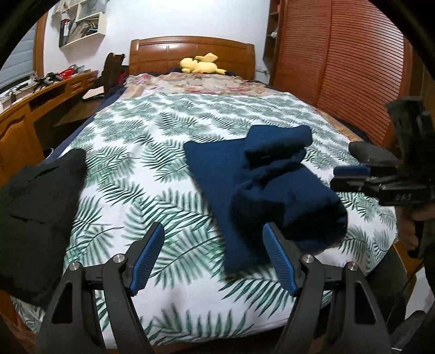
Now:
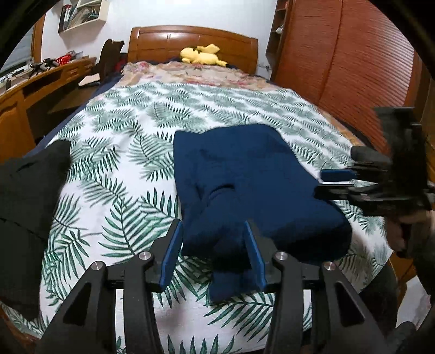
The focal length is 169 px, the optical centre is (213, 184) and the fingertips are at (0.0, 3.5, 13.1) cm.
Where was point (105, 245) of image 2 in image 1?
[128, 236]
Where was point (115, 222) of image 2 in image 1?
[136, 217]
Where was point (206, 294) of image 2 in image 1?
[220, 271]
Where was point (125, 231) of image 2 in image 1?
[145, 224]
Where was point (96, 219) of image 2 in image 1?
[118, 215]
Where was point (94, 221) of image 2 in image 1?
[116, 218]
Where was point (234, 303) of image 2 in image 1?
[244, 278]
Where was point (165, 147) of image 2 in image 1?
[175, 153]
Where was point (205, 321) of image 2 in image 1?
[219, 296]
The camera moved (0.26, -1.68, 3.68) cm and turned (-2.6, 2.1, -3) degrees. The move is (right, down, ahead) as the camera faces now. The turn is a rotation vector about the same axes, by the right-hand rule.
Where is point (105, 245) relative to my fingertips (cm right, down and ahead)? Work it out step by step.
In image 1: (128, 236)
Lens distortion: too large to triangulate
Depth by eye ≈ 16.2 cm
Right of the camera ≈ -12.9 cm
Down from the camera ≈ 7.3 cm
Offset = (right, down, depth) − fingertips = (-12.9, 7.3, 16.2) − (0.0, 3.5, 13.1) = (-12.9, 3.8, 3.1) cm
Between the fingers? no
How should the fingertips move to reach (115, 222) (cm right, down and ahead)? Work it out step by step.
In image 1: (136, 217)
Lens distortion: too large to triangulate
Depth by eye ≈ 19.2 cm
Right of the camera ≈ -12.9 cm
Down from the camera ≈ 5.0 cm
Offset = (right, down, depth) − fingertips = (-12.9, 5.0, 19.2) − (0.0, 3.5, 13.1) = (-12.9, 1.5, 6.1) cm
Between the fingers? no
